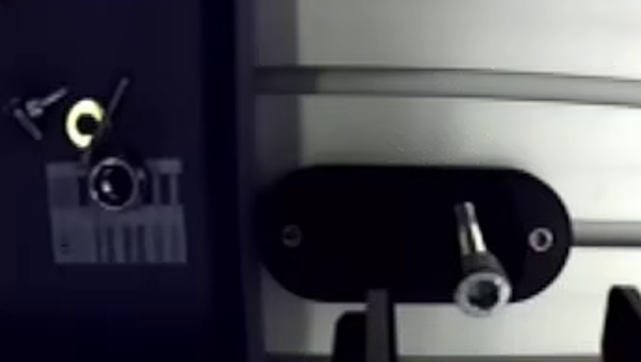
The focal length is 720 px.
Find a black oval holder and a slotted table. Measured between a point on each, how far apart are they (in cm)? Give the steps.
Black oval holder: at (336, 236), depth ~ 23.0 cm
Slotted table: at (524, 19), depth ~ 22.7 cm
Difference across the image ~ 9.5 cm
Depth difference = 23.0 - 22.7 = 0.3 cm
Total distance = sqrt(difference across the image**2 + depth difference**2) = sqrt(9.5**2 + 0.3**2) = 9.5 cm
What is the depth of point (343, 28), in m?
0.228
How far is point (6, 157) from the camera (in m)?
0.230
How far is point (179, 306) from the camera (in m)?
0.243
